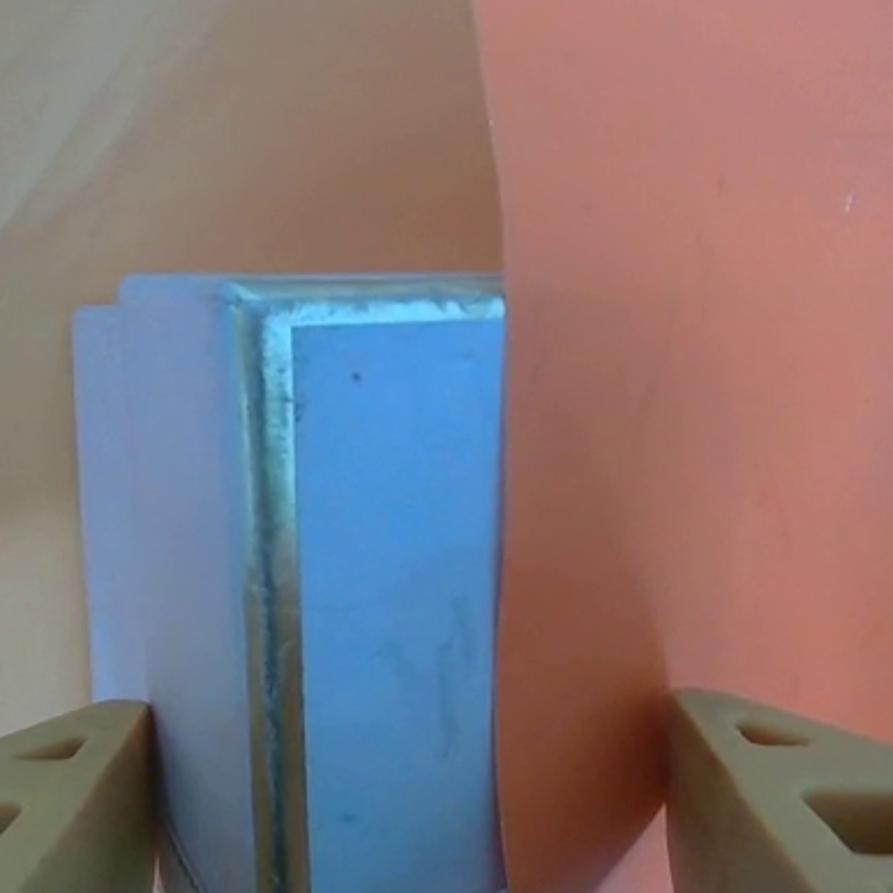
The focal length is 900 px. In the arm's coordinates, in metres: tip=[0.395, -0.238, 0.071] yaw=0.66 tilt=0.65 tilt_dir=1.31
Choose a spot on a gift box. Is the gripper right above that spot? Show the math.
Gift box: at (291, 437)
Where the gripper would land: (404, 737)
Gap right in the picture ≈ -0.021 m
Gap up in the picture ≈ 0.034 m
Picture right, in the arm's axes = (cos(yaw), sin(yaw)) = (cos(0.66), sin(0.66)) = (0.790, 0.613)
Picture up, in the arm's axes = (-sin(yaw), cos(yaw)) = (-0.613, 0.790)
Move = gap right × picture right + gap up × picture up = -0.021 × (0.790, 0.613) + 0.034 × (-0.613, 0.790) = (-0.037, 0.014) m
New position = tip + move = (0.395, -0.238) + (-0.037, 0.014) = (0.358, -0.224) m
Length of the move = √((-0.037)² + 0.014²) = 0.040 m
Lined up (within 0.02 m)? 0.040 ≥ 0.02, so no
